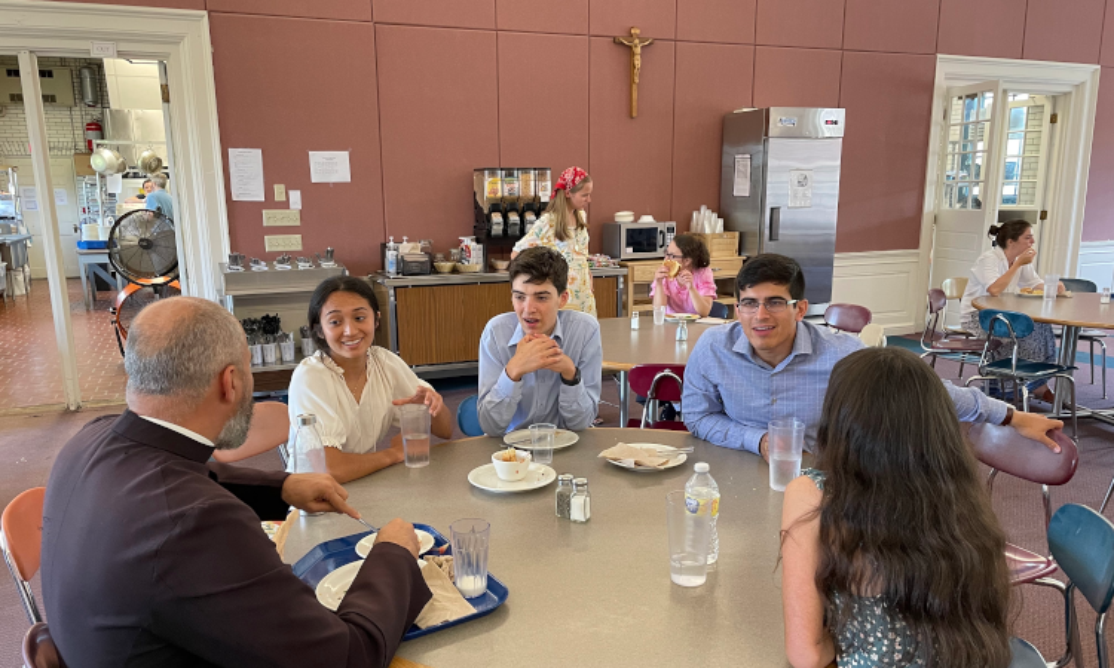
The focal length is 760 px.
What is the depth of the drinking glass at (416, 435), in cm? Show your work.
Edges: (413, 403), (420, 467)
Real size: about 19.0 cm
Size in pixels = sqrt((420 - 413)^2 + (467 - 403)^2) = 64 px
Depth = focal length * real size / size in pixels = 760 * 19.0 / 64 = 225.6 cm
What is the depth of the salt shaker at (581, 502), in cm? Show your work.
Edges: (580, 477), (579, 522)
Real size: about 11.1 cm
Size in pixels = sqrt((580 - 579)^2 + (522 - 477)^2) = 45 px
Depth = focal length * real size / size in pixels = 760 * 11.1 / 45 = 187.5 cm
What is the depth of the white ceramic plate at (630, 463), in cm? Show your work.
Edges: (598, 456), (687, 458)
Real size: about 26.2 cm
Size in pixels = sqrt((687 - 598)^2 + (458 - 456)^2) = 89 px
Depth = focal length * real size / size in pixels = 760 * 26.2 / 89 = 223.7 cm
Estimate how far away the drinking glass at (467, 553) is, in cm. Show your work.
Edges: (468, 517), (468, 599)
Real size: about 16.1 cm
Size in pixels = 599 - 517 = 82 px
Depth = focal length * real size / size in pixels = 760 * 16.1 / 82 = 149.2 cm
